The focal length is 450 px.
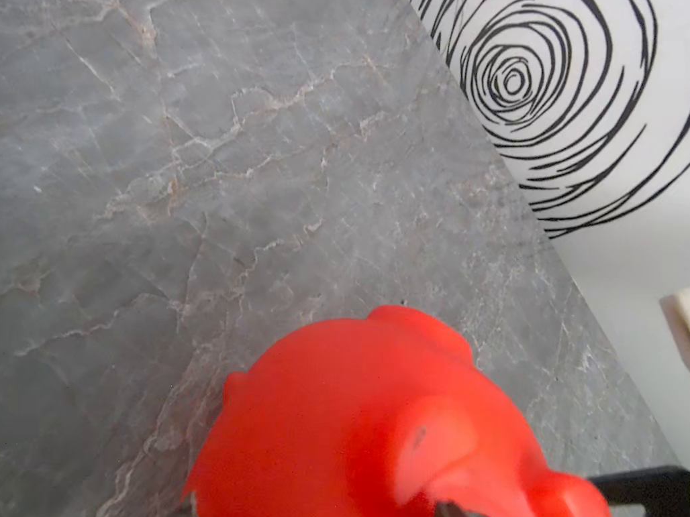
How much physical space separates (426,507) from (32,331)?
136mm

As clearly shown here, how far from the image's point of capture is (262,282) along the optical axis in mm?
209

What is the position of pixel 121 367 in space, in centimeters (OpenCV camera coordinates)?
(-8.2, 3.7, 15.8)

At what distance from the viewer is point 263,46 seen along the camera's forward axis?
0.886 feet

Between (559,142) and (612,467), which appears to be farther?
(559,142)

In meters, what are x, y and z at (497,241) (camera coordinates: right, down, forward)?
(0.113, -0.011, 0.351)

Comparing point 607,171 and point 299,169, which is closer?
point 299,169

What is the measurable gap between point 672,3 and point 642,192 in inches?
5.35

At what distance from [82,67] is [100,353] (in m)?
0.119

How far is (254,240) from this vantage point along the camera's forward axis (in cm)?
21.5

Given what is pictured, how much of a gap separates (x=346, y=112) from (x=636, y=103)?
25.8 centimetres

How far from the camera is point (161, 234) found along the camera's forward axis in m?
0.186

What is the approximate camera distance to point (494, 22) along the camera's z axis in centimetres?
43.7

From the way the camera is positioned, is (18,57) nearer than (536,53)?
Yes

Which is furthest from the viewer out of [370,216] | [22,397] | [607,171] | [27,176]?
[607,171]

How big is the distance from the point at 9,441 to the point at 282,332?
0.351ft

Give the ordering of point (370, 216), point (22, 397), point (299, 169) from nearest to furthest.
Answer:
1. point (22, 397)
2. point (299, 169)
3. point (370, 216)

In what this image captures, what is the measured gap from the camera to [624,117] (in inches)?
15.69

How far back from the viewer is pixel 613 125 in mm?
405

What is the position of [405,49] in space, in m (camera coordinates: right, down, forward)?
(0.047, -0.159, 0.375)

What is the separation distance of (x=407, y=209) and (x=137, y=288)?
0.593ft

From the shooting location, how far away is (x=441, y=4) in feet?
1.513

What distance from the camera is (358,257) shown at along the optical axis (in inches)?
10.00
